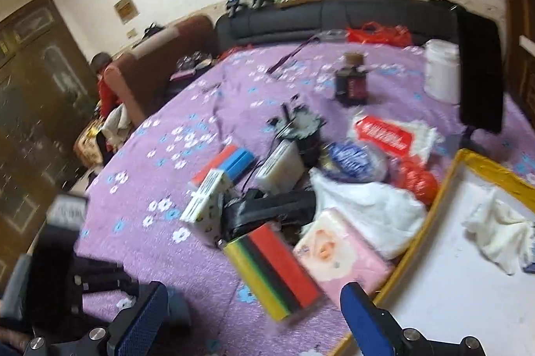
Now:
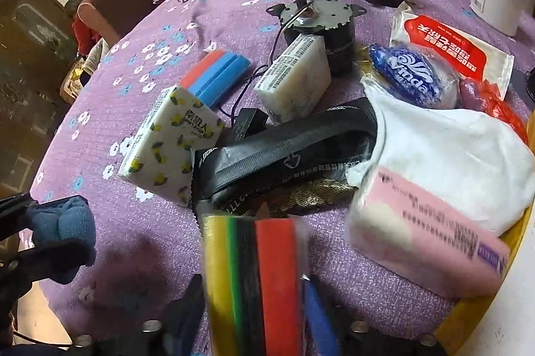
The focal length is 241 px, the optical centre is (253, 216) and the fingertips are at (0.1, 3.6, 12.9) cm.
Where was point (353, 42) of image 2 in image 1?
[320, 143]
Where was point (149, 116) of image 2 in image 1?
[204, 188]
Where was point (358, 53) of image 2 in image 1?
[321, 151]
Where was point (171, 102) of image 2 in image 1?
[220, 181]
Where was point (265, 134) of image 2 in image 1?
[262, 201]
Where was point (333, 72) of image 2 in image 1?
[306, 163]
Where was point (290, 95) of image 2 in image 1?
[276, 179]
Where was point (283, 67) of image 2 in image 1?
[270, 163]
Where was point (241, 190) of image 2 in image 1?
[248, 228]
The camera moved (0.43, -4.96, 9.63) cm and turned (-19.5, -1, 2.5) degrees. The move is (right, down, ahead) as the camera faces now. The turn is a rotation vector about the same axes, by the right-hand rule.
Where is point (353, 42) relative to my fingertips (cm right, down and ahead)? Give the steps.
Same point in image 1: (320, 143)
Lens distortion: too large to triangulate
Depth by eye ≈ 13.5 cm
Right of the camera ≈ 7.6 cm
Down from the camera ≈ -13.2 cm
From the fingertips = (right, down, depth) − fingertips = (7.6, -13.2, 13.5) − (0.1, 3.6, 12.9) = (7.5, -16.8, 0.6) cm
Would closing now pinch that exact spot? no
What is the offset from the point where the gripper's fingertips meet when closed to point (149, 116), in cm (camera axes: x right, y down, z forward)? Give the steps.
Same point in image 1: (204, 188)
Lens distortion: too large to triangulate
Depth by eye ≈ 13.2 cm
Right of the camera ≈ -6.5 cm
Down from the camera ≈ -6.4 cm
From the fingertips = (right, down, depth) − fingertips = (-6.5, -6.4, 13.2) − (0.1, 3.6, 12.9) = (-6.6, -10.0, 0.3) cm
Would closing now pinch that exact spot? no
